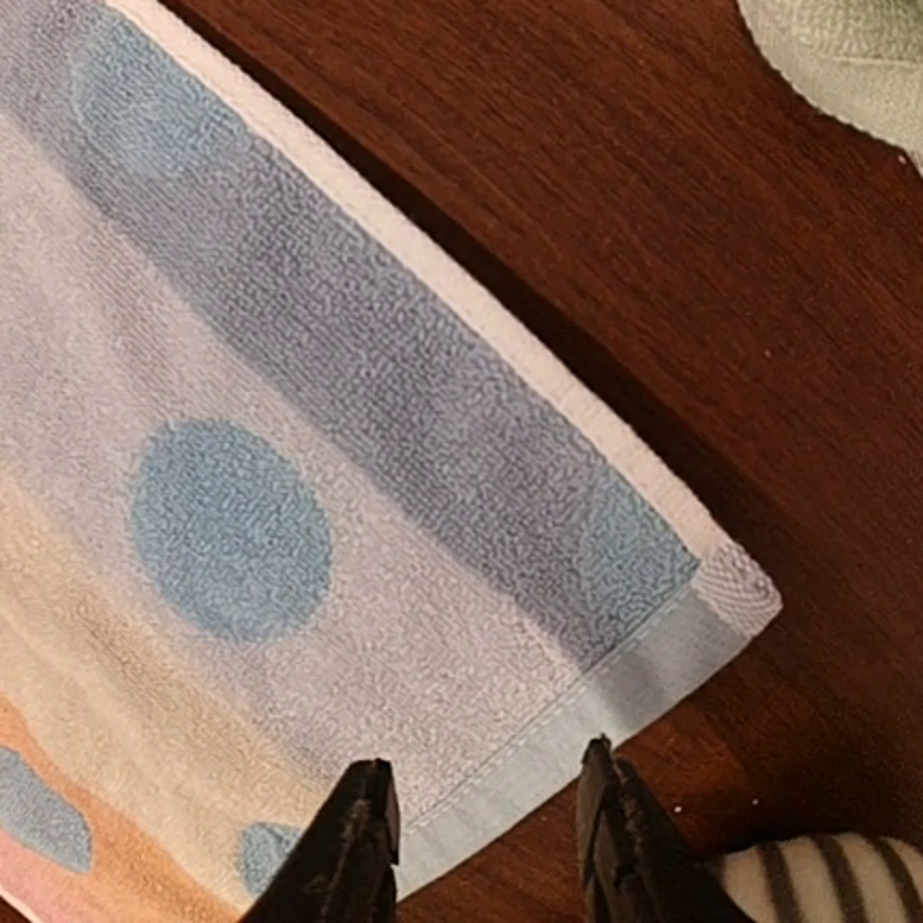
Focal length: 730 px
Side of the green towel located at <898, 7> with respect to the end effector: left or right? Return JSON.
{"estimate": "right"}
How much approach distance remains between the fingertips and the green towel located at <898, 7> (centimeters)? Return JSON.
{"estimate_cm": 3.2}
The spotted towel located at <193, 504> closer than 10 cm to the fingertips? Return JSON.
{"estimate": true}
